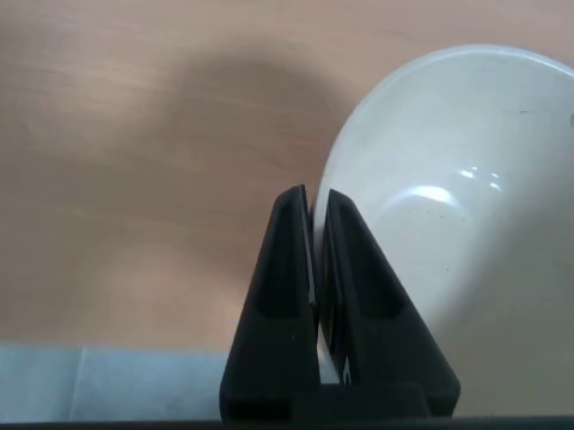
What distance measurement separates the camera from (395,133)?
0.150m

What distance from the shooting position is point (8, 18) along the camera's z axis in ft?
0.585

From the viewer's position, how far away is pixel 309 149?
0.204 m

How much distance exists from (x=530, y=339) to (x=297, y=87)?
0.532ft

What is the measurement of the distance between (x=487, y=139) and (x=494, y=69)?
0.030 meters

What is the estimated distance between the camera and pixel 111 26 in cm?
19.2

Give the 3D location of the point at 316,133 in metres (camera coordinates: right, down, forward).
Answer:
(0.015, -0.043, 0.207)

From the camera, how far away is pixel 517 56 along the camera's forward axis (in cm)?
13.5

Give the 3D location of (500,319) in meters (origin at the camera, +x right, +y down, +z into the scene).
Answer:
(0.092, 0.045, 0.166)

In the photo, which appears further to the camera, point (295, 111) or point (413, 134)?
point (295, 111)

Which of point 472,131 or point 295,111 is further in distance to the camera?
point 295,111

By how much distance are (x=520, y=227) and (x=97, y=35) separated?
21.6 centimetres

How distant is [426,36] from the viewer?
0.855 ft

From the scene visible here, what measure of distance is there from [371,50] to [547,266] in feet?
0.510

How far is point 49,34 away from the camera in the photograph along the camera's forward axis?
184 mm

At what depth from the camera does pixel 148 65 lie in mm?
193

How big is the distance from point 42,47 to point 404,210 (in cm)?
18.4

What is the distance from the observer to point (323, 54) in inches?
8.93

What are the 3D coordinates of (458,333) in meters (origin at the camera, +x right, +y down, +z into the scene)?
(0.074, 0.051, 0.166)

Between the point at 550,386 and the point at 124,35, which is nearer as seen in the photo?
the point at 550,386

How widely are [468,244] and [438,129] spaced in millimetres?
56
